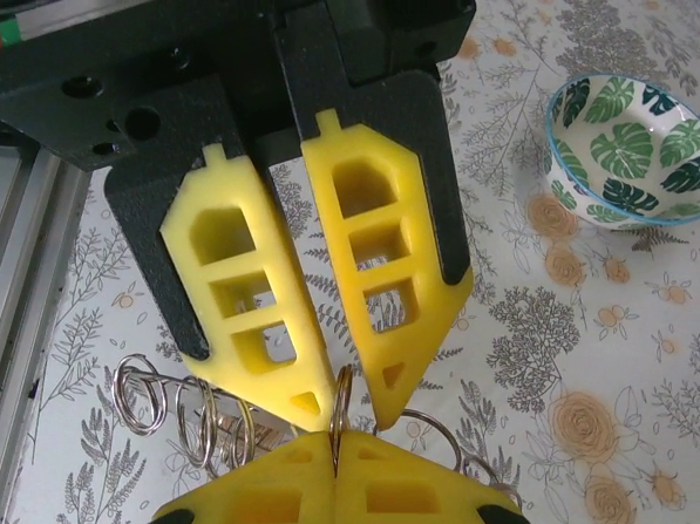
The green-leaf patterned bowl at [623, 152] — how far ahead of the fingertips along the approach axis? Something like 27.9 centimetres.
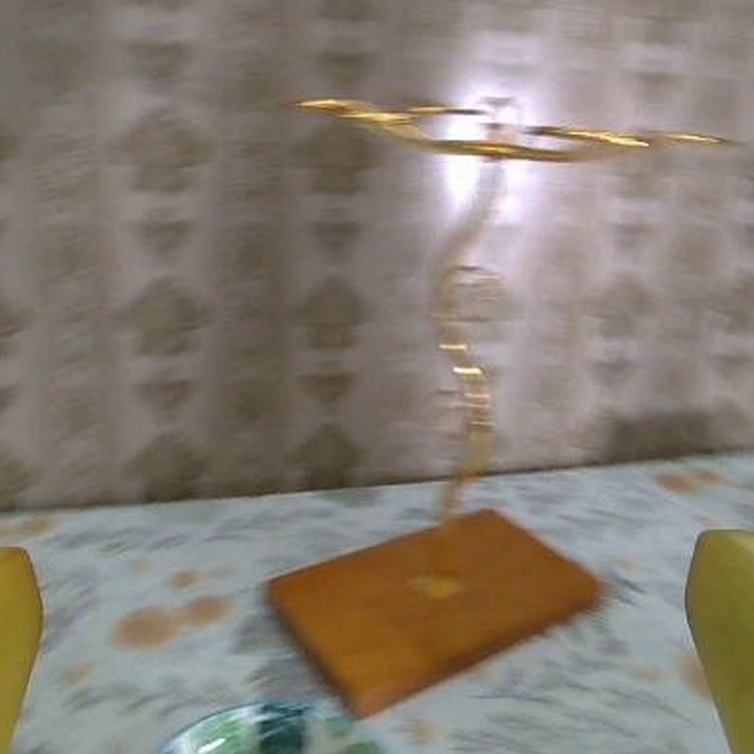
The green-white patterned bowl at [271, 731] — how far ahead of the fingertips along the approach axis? Something like 16.2 centimetres.
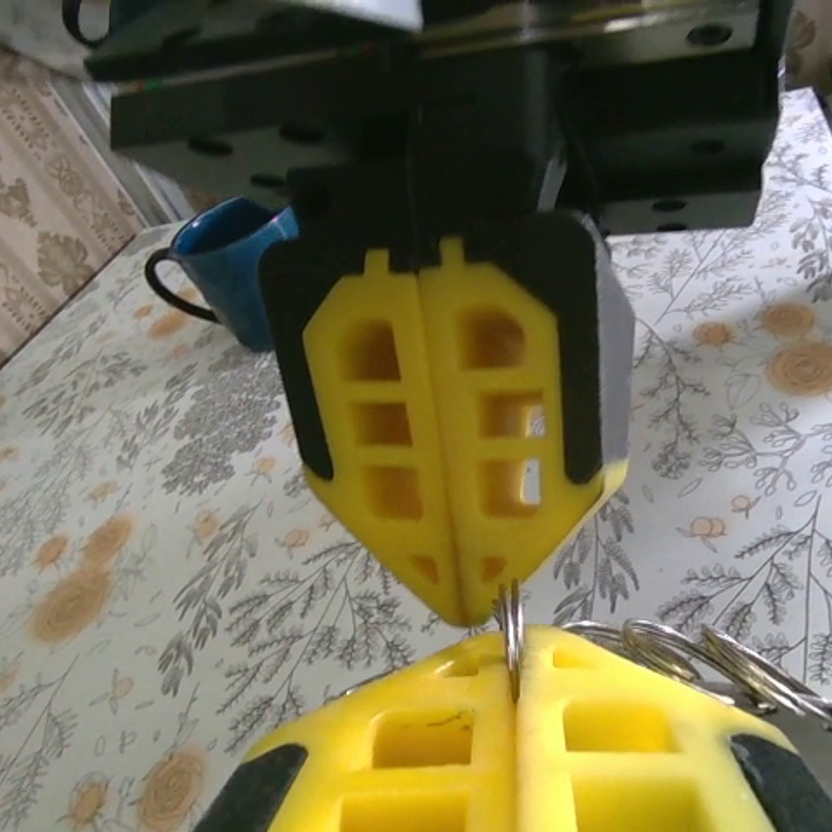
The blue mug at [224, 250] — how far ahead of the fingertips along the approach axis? Something like 35.7 centimetres.
